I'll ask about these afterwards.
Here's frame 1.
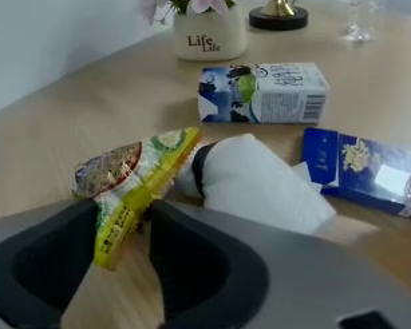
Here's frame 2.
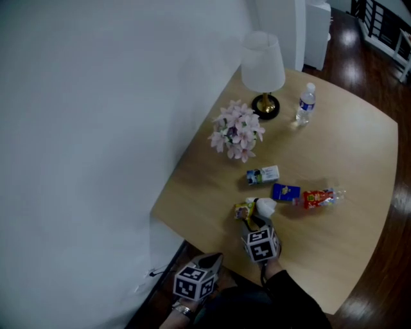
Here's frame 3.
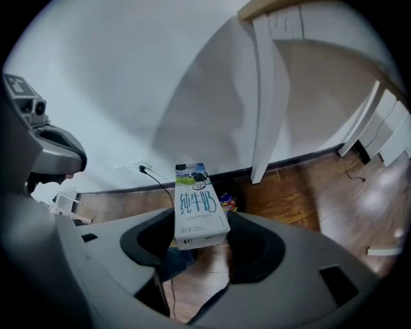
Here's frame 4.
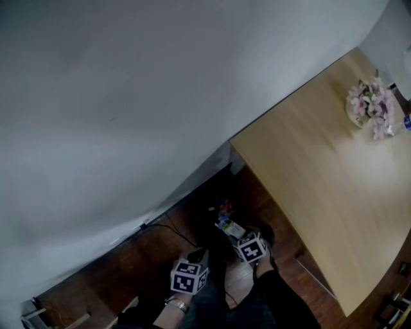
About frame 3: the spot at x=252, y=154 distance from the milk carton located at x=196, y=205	17.7 in.
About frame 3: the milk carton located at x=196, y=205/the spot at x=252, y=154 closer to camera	The milk carton located at x=196, y=205.
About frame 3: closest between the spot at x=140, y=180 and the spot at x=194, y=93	The spot at x=194, y=93.
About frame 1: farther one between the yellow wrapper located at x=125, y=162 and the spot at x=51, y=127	The spot at x=51, y=127.
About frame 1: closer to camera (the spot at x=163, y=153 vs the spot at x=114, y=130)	The spot at x=163, y=153.
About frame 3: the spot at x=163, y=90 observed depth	8.4 in.
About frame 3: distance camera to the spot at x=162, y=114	10.7 in.
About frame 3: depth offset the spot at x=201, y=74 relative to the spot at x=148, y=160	-10.9 in.
